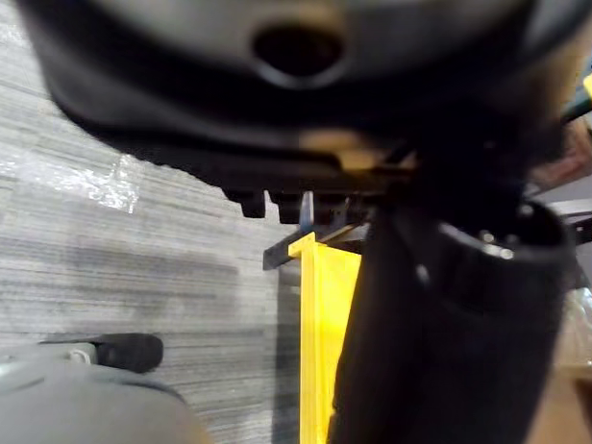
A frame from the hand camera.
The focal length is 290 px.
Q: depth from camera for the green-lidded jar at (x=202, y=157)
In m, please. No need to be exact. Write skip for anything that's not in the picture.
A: skip
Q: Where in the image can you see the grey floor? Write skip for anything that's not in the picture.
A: (x=108, y=215)
